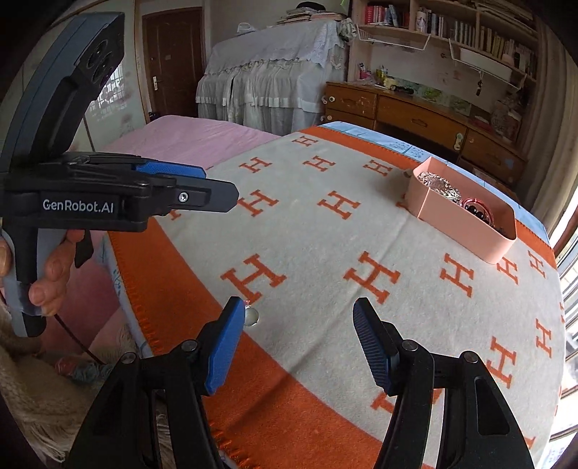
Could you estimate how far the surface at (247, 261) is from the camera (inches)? It's roughly 8.6 in from the lens.
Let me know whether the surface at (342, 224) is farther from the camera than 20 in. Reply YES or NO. NO
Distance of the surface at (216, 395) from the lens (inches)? The camera is 5.1 in from the surface at (216, 395).
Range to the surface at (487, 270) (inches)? 8.0 in or so.
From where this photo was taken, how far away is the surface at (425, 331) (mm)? Estimated at 161 mm.
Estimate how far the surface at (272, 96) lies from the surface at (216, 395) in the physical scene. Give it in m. I'd say 1.595 m.
